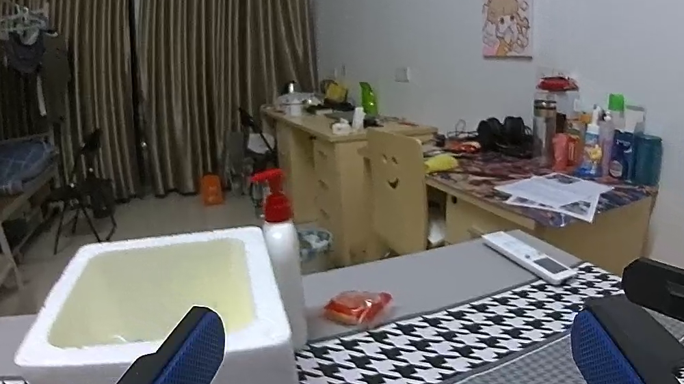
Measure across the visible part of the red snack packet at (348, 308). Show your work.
True span ≈ 7.5 cm
Edges: (324, 308), (385, 308)
Span in pixels = 385 - 324 = 61 px
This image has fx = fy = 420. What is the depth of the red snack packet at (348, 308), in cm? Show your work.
Distance = focal length * true span / span in pixels = 420 * 7.5 / 61 = 51.6 cm
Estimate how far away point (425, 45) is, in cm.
216.8
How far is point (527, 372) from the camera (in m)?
0.398
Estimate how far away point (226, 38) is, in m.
3.407
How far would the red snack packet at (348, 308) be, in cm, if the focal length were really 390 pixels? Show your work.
Distance = focal length * true span / span in pixels = 390 * 7.5 / 61 = 48.0 cm
